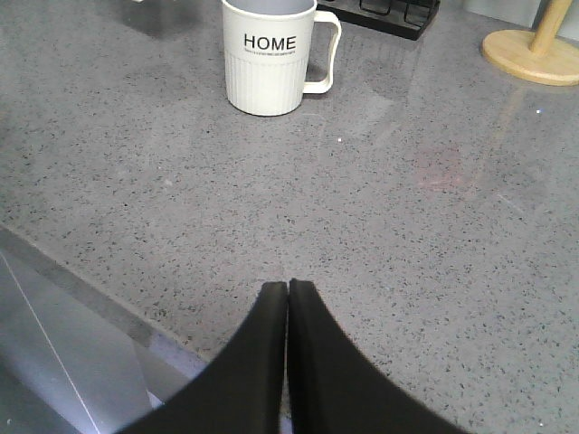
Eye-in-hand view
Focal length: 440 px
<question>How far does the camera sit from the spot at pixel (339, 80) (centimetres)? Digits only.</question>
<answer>49.6</answer>
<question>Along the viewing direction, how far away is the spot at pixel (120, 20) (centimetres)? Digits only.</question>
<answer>53.0</answer>
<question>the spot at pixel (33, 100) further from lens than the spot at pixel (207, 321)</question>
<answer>Yes.</answer>
